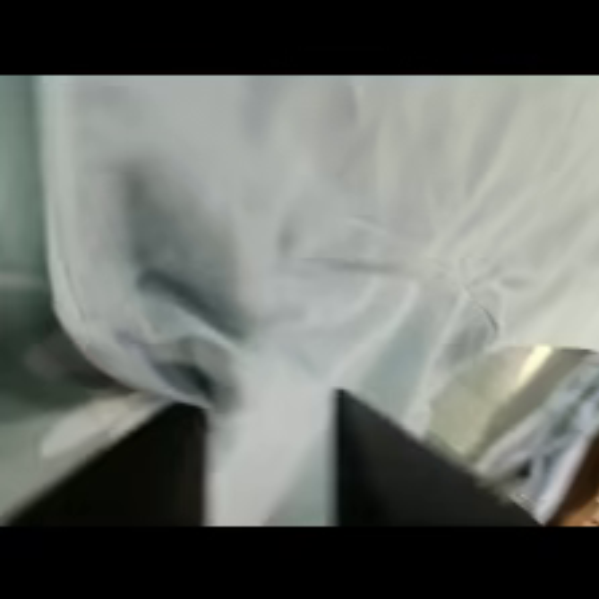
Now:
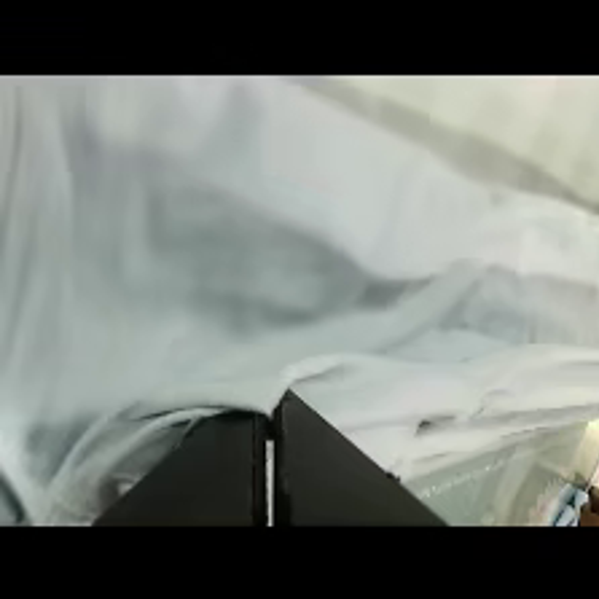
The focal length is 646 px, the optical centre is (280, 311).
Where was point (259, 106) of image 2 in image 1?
out of view
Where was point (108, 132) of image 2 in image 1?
out of view
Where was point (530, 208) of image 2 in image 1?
out of view
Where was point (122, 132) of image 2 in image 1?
out of view
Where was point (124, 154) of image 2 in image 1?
out of view
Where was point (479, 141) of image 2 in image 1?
out of view
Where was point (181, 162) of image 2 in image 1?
out of view
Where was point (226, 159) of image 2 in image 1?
out of view
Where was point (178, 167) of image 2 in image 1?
out of view
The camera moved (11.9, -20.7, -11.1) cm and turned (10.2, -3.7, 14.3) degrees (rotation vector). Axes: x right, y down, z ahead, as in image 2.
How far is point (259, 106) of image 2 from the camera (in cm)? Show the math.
Same point in image 1: out of view, so can't triangulate
Estimated depth ≈ 22.8 cm
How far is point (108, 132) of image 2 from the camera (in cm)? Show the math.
Same point in image 1: out of view, so can't triangulate
Estimated depth ≈ 19.4 cm
